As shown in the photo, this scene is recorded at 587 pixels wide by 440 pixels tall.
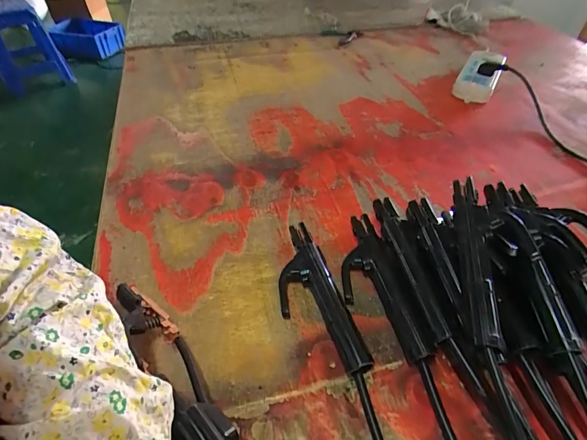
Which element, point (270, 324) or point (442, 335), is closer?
point (442, 335)

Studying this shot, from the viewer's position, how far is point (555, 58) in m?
0.875

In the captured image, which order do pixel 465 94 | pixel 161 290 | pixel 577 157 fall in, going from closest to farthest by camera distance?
1. pixel 161 290
2. pixel 577 157
3. pixel 465 94

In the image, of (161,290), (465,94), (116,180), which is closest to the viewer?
(161,290)

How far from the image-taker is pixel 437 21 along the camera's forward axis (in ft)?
3.554

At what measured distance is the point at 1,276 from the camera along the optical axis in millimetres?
246

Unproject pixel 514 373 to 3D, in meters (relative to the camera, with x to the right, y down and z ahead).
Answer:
(0.216, 0.150, 0.341)

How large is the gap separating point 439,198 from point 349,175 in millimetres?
141

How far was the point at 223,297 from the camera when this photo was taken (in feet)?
1.335

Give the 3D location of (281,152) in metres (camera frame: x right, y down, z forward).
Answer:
(-0.021, -0.115, 0.590)

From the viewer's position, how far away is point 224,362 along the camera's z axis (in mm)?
359

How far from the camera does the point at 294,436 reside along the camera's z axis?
315 mm

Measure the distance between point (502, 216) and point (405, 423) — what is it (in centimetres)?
22.7

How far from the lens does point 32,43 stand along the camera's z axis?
7.164ft

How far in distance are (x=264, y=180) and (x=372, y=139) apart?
0.221m

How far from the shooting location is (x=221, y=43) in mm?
898

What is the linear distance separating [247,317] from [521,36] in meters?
1.027

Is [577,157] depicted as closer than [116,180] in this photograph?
No

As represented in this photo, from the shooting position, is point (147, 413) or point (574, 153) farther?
point (574, 153)

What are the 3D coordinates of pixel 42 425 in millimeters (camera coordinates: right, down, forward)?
(-155, 127, 215)

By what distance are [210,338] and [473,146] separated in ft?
1.749

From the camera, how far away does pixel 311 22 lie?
3.385 feet

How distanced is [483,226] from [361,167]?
244 mm
